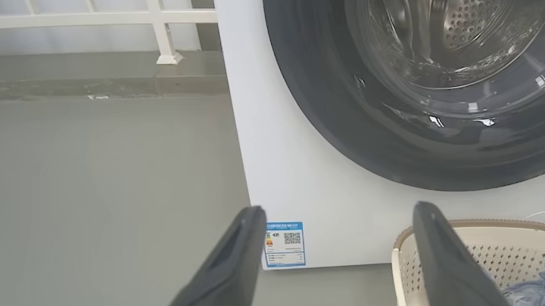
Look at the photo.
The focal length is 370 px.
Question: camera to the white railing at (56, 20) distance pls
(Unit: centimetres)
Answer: 117.0

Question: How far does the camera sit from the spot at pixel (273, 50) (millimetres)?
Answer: 408

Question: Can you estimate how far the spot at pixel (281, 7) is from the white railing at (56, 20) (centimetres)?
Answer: 102.7

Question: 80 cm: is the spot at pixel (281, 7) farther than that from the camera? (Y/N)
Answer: N.

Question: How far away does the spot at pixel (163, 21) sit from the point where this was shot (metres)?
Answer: 1.130

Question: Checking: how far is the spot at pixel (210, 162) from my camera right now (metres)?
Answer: 0.943

